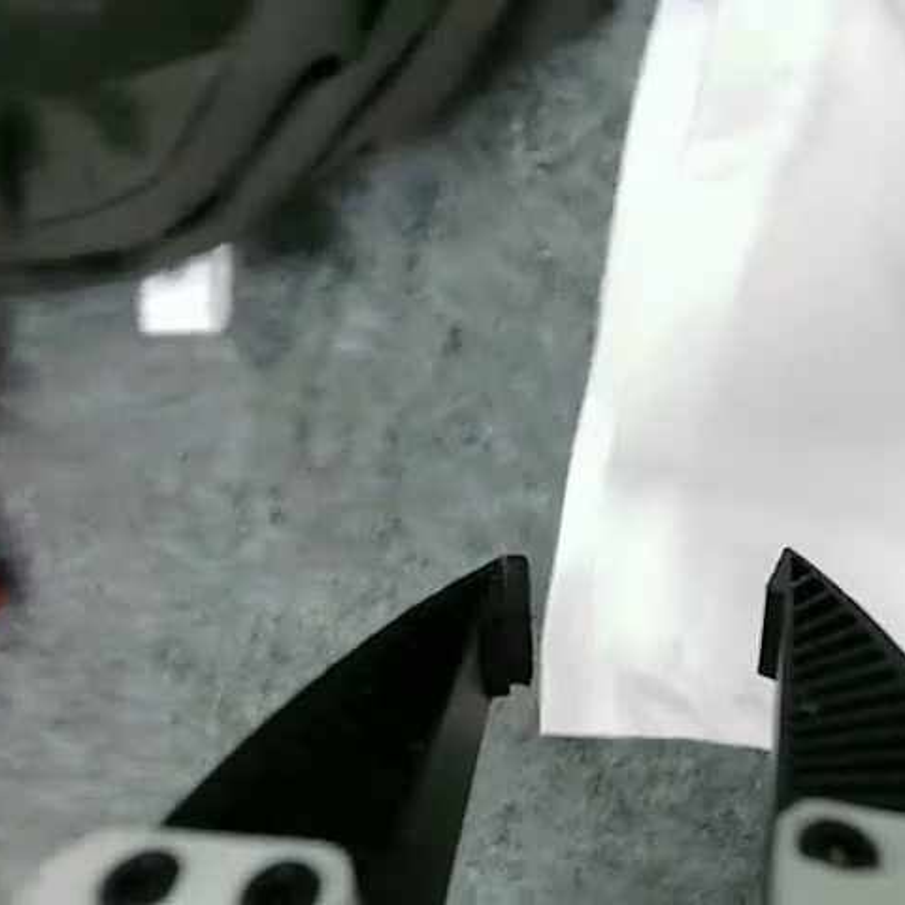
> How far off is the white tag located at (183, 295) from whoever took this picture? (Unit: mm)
127 mm.
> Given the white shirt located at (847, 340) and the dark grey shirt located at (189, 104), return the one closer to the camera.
The dark grey shirt.
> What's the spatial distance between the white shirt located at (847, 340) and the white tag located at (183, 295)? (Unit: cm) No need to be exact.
11 cm.
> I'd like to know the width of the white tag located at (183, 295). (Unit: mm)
11 mm.
